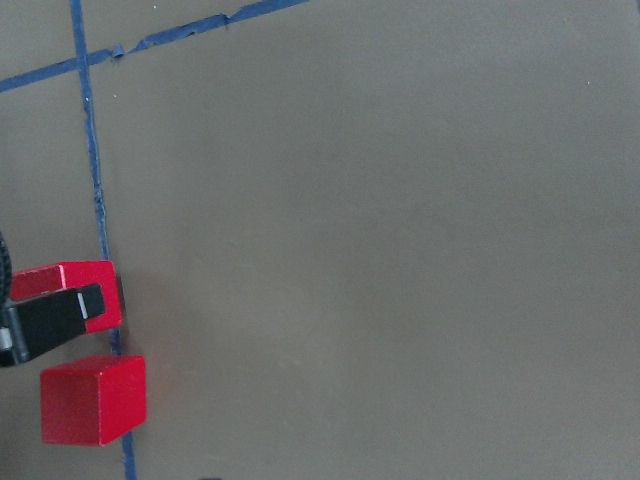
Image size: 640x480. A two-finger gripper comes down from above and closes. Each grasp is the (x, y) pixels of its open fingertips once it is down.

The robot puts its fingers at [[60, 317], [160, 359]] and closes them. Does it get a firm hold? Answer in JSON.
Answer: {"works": false, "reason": "slips"}

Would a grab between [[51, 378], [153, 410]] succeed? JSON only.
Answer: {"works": true}

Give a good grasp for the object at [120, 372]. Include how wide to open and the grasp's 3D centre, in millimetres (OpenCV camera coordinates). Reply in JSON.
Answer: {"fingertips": [[65, 353], [139, 436]], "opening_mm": 84, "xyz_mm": [-160, 113, 337]}

